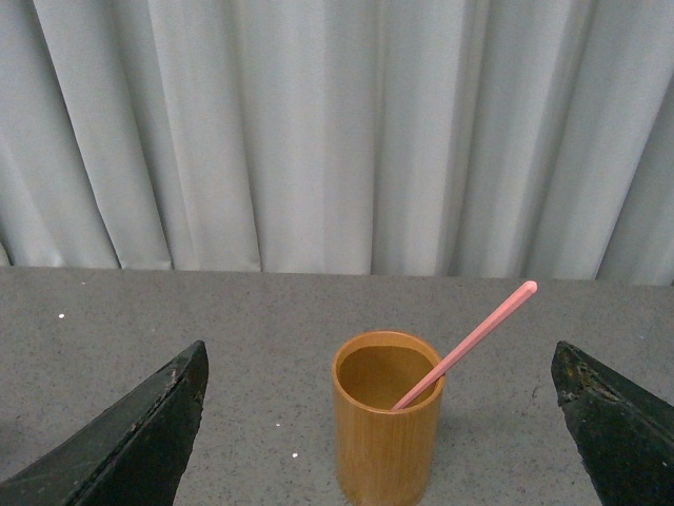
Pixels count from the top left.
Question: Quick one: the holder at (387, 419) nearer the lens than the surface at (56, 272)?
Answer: Yes.

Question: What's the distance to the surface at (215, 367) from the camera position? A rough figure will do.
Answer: 19 in.

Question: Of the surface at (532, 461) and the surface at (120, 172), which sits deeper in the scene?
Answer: The surface at (120, 172).

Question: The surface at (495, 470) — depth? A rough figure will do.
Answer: 15 in.

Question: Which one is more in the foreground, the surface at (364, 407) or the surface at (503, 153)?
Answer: The surface at (364, 407).

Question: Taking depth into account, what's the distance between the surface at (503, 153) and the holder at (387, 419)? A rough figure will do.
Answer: 17 in.

